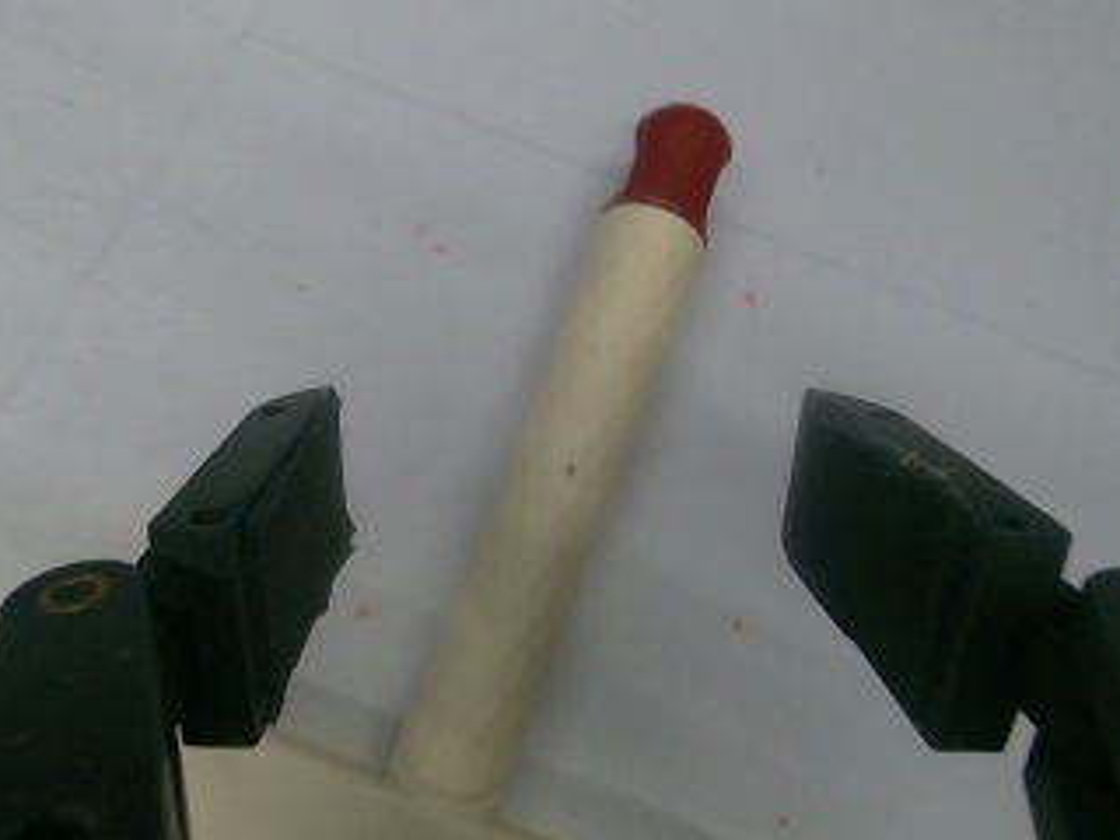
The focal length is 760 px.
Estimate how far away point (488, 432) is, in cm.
16.2
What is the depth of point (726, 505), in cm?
16.2
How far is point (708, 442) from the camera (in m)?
0.166
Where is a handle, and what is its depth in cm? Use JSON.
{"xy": [467, 722], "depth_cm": 13.9}
